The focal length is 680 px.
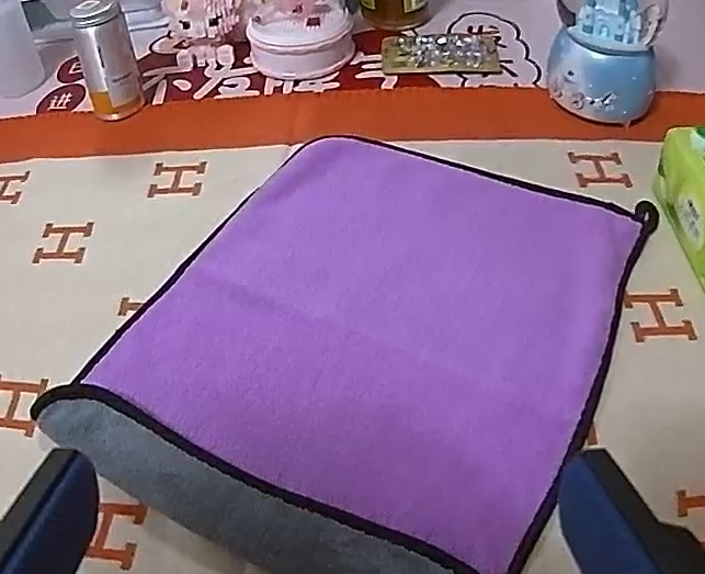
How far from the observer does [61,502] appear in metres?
0.104

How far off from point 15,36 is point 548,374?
2.026 ft

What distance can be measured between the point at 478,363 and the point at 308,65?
1.163 feet

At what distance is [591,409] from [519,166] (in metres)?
0.227

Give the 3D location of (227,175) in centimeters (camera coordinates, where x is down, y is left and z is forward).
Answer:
(-9.2, 10.2, 54.0)

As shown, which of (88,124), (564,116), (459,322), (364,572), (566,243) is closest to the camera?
(364,572)

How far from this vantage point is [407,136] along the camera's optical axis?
0.559m

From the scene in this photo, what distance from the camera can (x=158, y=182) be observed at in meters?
0.540

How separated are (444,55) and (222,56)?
0.743 ft

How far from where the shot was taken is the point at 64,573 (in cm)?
10.2

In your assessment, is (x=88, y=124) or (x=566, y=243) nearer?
(x=566, y=243)

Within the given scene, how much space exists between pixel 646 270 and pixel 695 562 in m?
0.399

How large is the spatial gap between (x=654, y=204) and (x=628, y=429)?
0.675ft

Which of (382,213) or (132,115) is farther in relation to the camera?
(132,115)

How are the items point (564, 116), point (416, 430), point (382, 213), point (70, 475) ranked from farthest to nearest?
point (564, 116) > point (382, 213) > point (416, 430) > point (70, 475)

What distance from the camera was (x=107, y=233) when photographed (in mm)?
505

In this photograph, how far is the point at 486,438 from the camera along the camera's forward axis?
37.2 cm

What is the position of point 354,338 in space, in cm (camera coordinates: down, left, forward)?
(3.3, -0.1, 42.3)

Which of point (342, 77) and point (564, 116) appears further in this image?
point (342, 77)

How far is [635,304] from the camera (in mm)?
432

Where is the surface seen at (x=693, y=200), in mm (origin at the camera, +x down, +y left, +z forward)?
(-60, -241, 428)

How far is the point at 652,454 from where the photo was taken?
0.361 m

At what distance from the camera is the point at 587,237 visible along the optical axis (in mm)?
462
